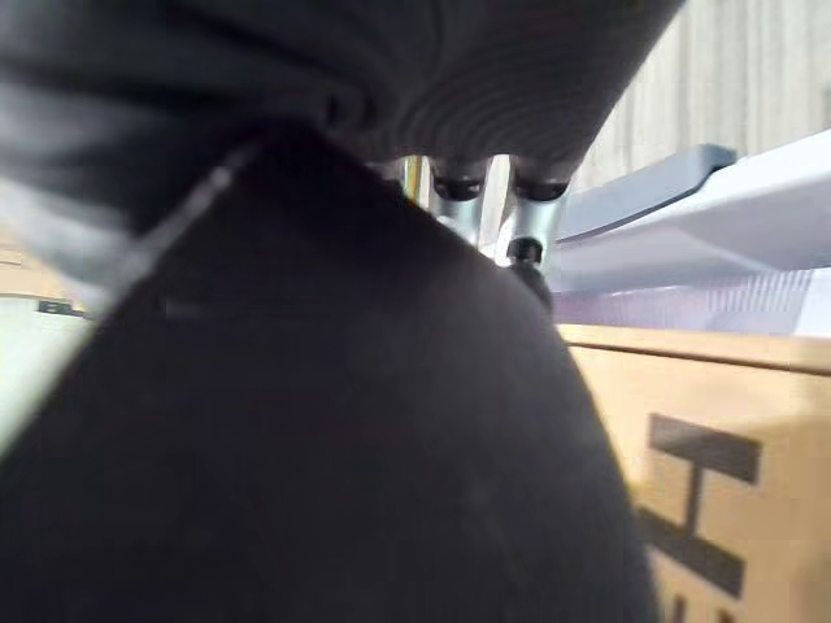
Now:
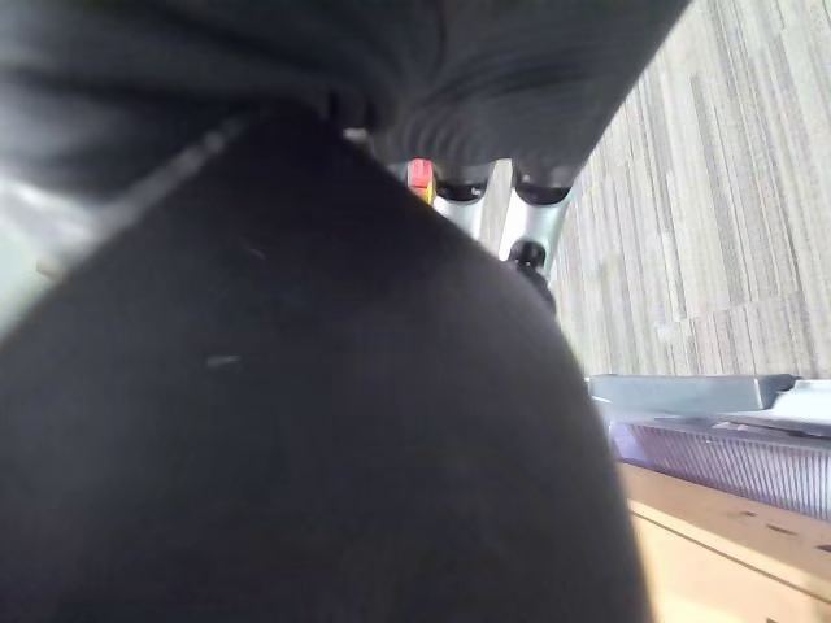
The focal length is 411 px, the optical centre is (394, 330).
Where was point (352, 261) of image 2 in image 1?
moved
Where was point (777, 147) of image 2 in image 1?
[752, 53]
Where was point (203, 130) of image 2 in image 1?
on the gripper
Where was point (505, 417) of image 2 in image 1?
on the gripper
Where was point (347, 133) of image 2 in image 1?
on the gripper
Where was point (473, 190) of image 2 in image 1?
on the gripper
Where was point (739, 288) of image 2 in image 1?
hidden
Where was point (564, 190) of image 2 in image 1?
on the gripper
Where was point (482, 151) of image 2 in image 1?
on the gripper
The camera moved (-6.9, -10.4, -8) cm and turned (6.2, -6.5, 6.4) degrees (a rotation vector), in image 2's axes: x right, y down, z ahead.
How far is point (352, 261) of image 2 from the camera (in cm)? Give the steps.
Match in image 1: it moved, so can't triangulate
Depth by eye ≈ 6.5 cm
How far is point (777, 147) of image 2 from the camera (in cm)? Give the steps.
Match in image 1: (752, 53)
Lens distortion: small
With the camera's turn undone = (752, 53) rotated by (-6.2, 6.5, -6.4) degrees = (778, 48)
Shift in y = 48 - 147 = -99 px
Pixels from centre = 48 - 330 = -282 px
Depth = (focal length * move down - pixels from centre * move ahead) / shift = (411 * (-10.4) - (-282) * (-8)) / (-99) = (-4274.4 - 2256) / (-99) = -6530.4 / (-99) = 66.0 cm
